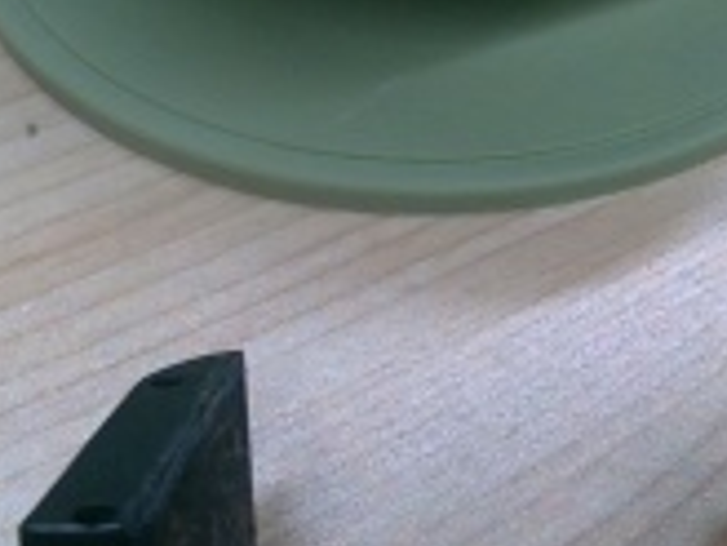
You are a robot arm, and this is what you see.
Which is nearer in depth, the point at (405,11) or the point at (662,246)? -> The point at (662,246)
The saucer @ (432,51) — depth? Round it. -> Roughly 0.19 m
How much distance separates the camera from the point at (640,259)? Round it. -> Roughly 0.17 m
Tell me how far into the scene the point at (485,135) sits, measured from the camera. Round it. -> Roughly 0.18 m
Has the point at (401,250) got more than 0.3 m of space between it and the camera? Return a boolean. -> False
